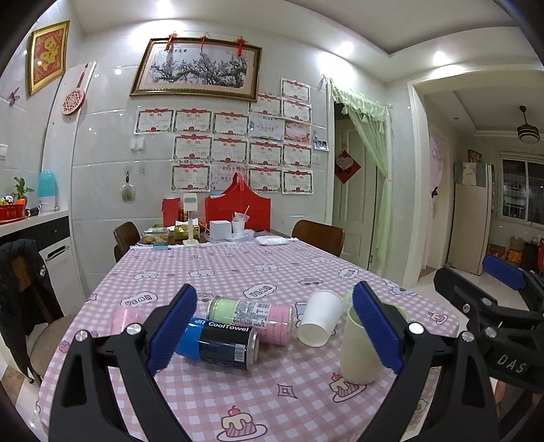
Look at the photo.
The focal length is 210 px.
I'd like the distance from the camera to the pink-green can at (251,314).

0.30 metres

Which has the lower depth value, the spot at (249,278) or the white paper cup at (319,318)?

The white paper cup at (319,318)

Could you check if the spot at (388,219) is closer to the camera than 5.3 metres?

Yes

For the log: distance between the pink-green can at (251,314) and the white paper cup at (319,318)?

0.11 metres

